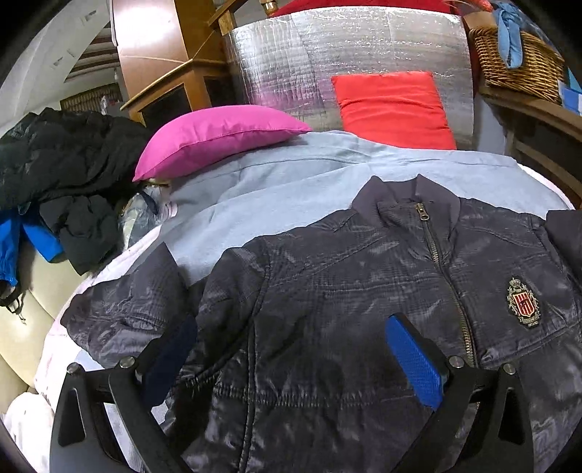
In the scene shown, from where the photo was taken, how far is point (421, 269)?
194mm

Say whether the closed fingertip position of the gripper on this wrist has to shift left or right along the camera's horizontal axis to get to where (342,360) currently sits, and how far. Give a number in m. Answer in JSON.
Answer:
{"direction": "right", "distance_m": 0.040}

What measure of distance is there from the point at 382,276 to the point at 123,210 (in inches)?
24.58

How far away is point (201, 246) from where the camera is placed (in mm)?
356

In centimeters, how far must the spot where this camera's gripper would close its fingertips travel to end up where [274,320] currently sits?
6.5

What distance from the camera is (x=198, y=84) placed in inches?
23.82

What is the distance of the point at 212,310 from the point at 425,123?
0.786m

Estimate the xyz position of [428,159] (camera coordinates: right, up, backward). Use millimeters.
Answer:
(344, 223, -444)

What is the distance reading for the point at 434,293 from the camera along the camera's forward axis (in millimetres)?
167

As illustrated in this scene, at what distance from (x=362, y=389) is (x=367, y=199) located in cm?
24.5

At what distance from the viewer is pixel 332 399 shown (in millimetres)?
128

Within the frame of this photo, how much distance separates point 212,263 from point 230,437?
23.5cm

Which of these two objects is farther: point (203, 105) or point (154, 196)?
point (203, 105)

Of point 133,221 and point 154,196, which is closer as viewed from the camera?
point 133,221

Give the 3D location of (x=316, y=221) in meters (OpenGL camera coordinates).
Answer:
(0.039, 0.044, -0.334)

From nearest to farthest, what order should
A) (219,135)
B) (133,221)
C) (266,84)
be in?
(219,135) → (133,221) → (266,84)

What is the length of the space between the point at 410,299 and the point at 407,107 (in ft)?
2.356

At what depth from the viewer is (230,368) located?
0.154 metres

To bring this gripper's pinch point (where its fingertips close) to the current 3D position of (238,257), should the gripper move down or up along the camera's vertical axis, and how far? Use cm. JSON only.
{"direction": "up", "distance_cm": 2.6}

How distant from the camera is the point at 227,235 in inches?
14.21

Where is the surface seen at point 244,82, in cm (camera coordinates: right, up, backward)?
(-19.3, 71.5, -73.9)

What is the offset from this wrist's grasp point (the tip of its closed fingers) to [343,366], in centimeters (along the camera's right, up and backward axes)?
(4.0, -5.3, -1.7)

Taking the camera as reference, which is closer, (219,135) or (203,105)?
(219,135)

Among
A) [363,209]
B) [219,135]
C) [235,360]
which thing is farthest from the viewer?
[219,135]

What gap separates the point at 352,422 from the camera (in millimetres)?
110

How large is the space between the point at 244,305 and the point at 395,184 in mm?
291

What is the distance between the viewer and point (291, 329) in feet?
0.591
